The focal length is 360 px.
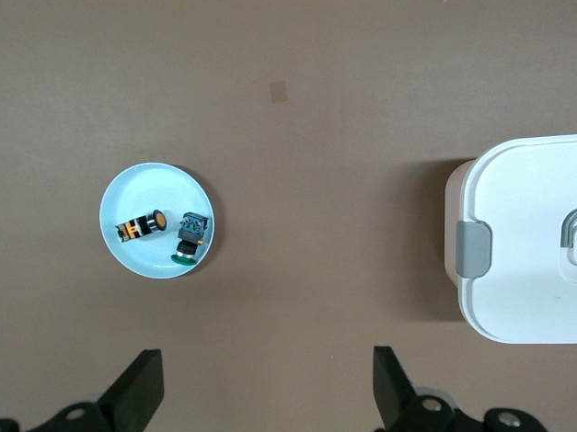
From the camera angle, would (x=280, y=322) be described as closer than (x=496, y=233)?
No

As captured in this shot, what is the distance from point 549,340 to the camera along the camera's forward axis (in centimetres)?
40.1

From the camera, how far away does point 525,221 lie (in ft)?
1.260

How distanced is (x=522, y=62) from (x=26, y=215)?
31.65 inches

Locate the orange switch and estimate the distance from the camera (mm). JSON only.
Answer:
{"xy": [141, 226], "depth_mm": 539}

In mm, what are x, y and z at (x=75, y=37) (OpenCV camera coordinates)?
(-323, -272, 543)

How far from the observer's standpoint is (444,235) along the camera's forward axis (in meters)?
0.544

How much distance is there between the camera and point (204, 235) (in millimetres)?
566

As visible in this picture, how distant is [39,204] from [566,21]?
0.839 meters

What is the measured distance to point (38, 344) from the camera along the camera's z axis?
2.065 ft

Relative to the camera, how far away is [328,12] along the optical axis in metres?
0.509

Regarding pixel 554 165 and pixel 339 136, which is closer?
pixel 554 165

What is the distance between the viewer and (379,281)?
1.846 feet

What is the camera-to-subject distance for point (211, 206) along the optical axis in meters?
0.546

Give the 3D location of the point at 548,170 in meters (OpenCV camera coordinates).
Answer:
(0.277, -0.049, 0.375)

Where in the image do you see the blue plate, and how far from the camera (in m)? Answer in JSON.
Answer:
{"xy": [151, 189], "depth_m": 0.568}

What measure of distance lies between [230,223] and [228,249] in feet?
0.139

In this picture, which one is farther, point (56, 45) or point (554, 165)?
point (56, 45)

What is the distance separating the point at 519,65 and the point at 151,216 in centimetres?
57.8
